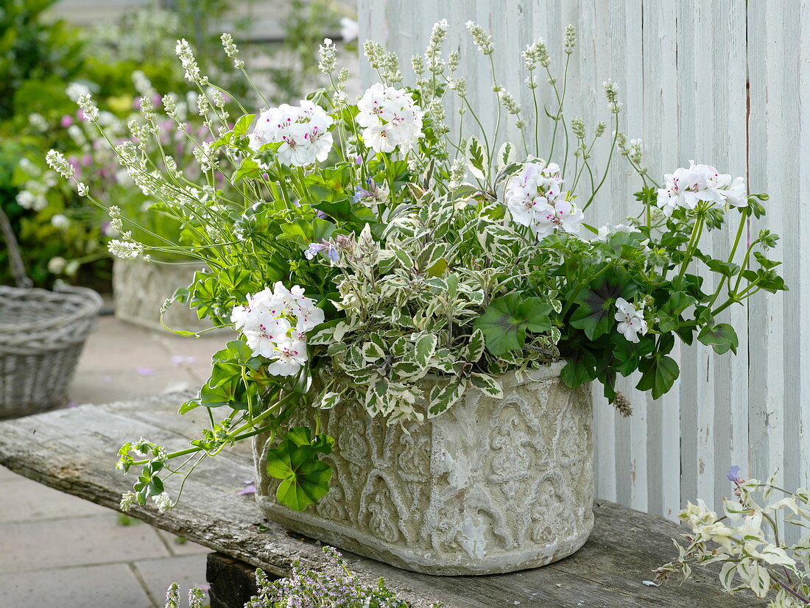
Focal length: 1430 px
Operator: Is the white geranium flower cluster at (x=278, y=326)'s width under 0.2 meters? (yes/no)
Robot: Yes
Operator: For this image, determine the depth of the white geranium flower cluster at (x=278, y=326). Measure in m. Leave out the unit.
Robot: 1.44
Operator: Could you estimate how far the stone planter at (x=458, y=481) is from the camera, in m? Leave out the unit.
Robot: 1.51
